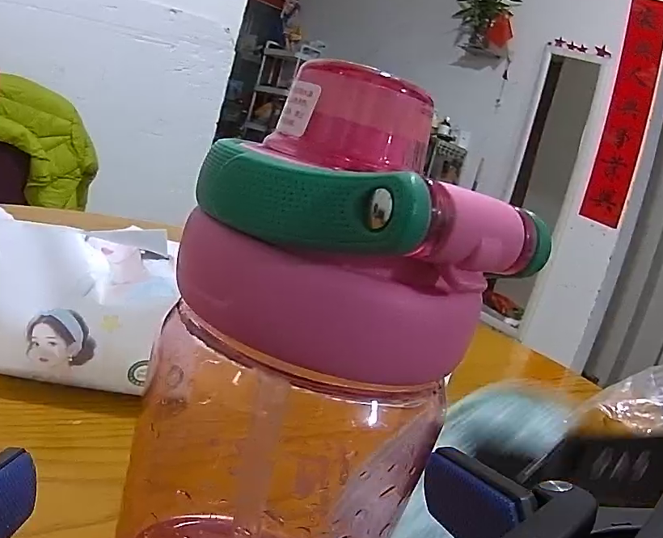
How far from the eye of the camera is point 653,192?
318.4 cm

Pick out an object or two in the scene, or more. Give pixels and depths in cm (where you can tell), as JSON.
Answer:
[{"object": "green jacket", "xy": [35, 119], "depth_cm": 130.0}, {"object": "white tissue pack", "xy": [37, 306], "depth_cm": 30.1}, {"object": "clear pink water bottle", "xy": [278, 468]}]

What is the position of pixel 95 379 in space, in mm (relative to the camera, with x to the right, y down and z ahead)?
(-132, 62, 315)

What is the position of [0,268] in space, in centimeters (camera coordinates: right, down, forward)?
(-18.1, -0.2, 29.6)

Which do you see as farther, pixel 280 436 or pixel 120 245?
pixel 120 245

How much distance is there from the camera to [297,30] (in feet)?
12.783

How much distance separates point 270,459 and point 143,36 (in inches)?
68.92

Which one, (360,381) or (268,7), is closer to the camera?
(360,381)

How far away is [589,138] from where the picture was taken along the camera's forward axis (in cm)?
269.0

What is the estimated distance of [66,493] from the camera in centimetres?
23.6

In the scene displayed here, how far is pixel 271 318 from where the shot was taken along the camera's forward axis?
0.112 metres

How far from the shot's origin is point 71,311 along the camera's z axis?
1.013 feet

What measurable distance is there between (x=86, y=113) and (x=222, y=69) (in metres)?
0.489

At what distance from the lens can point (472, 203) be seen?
0.347 ft

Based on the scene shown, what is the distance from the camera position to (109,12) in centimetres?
152.0

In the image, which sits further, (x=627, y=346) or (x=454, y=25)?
(x=627, y=346)

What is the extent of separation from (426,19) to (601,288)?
177.4 centimetres

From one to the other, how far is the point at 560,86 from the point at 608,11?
48.0 centimetres
